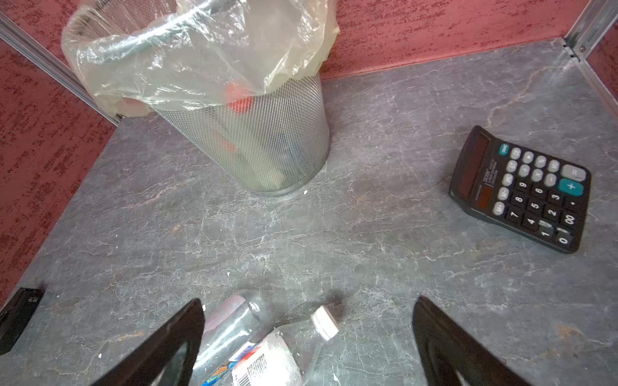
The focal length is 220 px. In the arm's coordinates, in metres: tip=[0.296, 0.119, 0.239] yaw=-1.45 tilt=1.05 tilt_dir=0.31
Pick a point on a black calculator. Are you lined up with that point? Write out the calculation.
Black calculator: pixel (522, 189)
Where the gripper would land, going straight down: (356, 323)
Error right in the image: about 0.229 m
Error up in the image: about 0.135 m
Image right, in the arm's axes = (cos(yaw), sin(yaw)) = (cos(-1.45), sin(-1.45)) = (0.121, -0.993)
Image up, in the arm's axes = (-sin(yaw), cos(yaw)) = (0.993, 0.121)
Move = error right * image right + error up * image up = 0.229 * (0.121, -0.993) + 0.135 * (0.993, 0.121) = (0.162, -0.211) m
Goal = tip + move = (0.296, 0.119) + (0.162, -0.211) = (0.458, -0.092) m
Distance to move = sqrt(0.162^2 + (-0.211)^2) = 0.266 m
Lined up (within 0.02 m)? 0.266 >= 0.02, so no
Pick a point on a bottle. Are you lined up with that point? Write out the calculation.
Bottle: pixel (280, 363)
Where the gripper would land, going straight down: (356, 323)
Error right in the image: about -0.080 m
Error up in the image: about -0.036 m
Image right, in the arm's axes = (cos(yaw), sin(yaw)) = (cos(-1.45), sin(-1.45)) = (0.121, -0.993)
Image up, in the arm's axes = (-sin(yaw), cos(yaw)) = (0.993, 0.121)
Move = error right * image right + error up * image up = -0.080 * (0.121, -0.993) + (-0.036) * (0.993, 0.121) = (-0.045, 0.075) m
Goal = tip + move = (0.296, 0.119) + (-0.045, 0.075) = (0.251, 0.194) m
Distance to move = sqrt((-0.045)^2 + 0.075^2) = 0.087 m
Lined up (within 0.02 m)? 0.087 >= 0.02, so no
